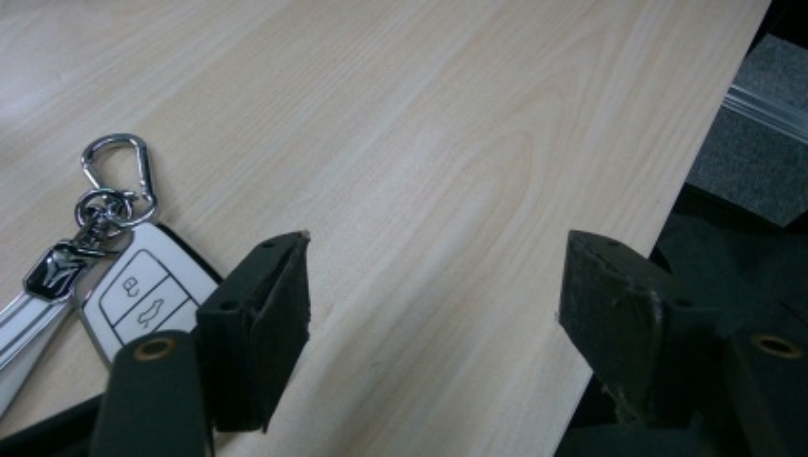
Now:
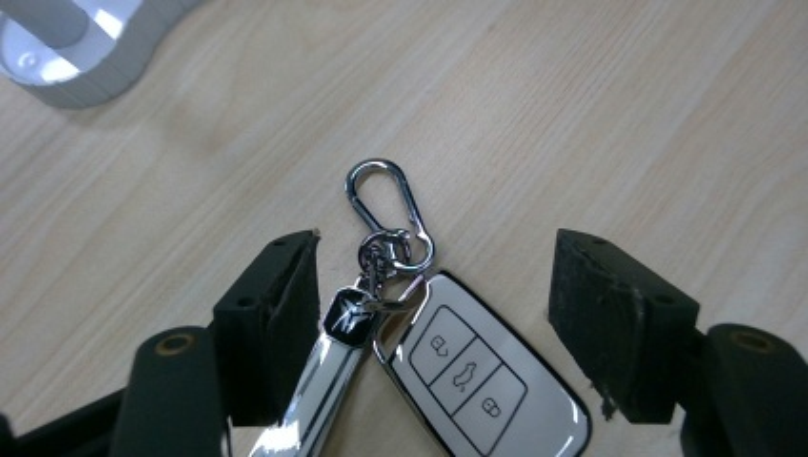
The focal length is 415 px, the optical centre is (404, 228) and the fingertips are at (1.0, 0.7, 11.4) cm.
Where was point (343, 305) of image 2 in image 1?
[51, 260]
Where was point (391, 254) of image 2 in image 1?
[112, 212]
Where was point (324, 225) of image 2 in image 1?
[59, 194]
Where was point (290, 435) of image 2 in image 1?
out of view
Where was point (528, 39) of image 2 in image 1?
[287, 40]
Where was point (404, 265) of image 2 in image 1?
[124, 220]
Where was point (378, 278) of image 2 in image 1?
[95, 234]
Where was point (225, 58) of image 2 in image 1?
out of view
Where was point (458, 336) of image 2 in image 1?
[151, 275]
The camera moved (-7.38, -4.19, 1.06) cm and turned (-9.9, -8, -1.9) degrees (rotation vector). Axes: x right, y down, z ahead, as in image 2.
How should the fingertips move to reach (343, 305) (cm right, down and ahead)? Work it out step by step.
Same point in image 1: (51, 260)
Lens distortion: small
Corrected for the turn = (51, 260) rotated by (9.9, 8, 1.9) degrees = (140, 179)
Parallax in x = 140 − 343 = -203 px
Pixels from centre = 140 − 404 = -264 px
Depth = (focal length × move right − pixels from centre × move ahead) / parallax = (415 × (-7.38) − (-264) × 1.06) / (-203) = (-3062.7 − (-279.84)) / (-203) = -2782.86 / (-203) = 13.7 cm
Right of the camera = (x − centre x) × depth / focal length = (343 − 404) × 13.7 / 415 = -2.0 cm
Down from the camera = (y − centre y) × depth / focal length = (305 − 228) × 13.7 / 415 = 2.5 cm
Offset = (right, down, depth) − fingertips = (-2.0, 2.5, 13.7) − (1.0, 0.7, 11.4) = (-3.0, 1.8, 2.3) cm
Would the fingertips close on that exact spot? no
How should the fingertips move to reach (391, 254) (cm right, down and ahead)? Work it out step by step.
Same point in image 1: (112, 212)
Lens distortion: small
Corrected for the turn = (112, 212) rotated by (9.9, 8, 1.9) degrees = (188, 135)
Parallax in x = 188 − 391 = -203 px
Pixels from centre = 188 − 404 = -216 px
Depth = (focal length × move right − pixels from centre × move ahead) / parallax = (415 × (-7.38) − (-216) × 1.06) / (-203) = (-3062.7 − (-228.96)) / (-203) = -2833.74 / (-203) = 14.0 cm
Right of the camera = (x − centre x) × depth / focal length = (391 − 404) × 14.0 / 415 = -0.4 cm
Down from the camera = (y − centre y) × depth / focal length = (254 − 228) × 14.0 / 415 = 0.9 cm
Offset = (right, down, depth) − fingertips = (-0.4, 0.9, 14.0) − (1.0, 0.7, 11.4) = (-1.4, 0.2, 2.6) cm
Would the fingertips close on that exact spot? no
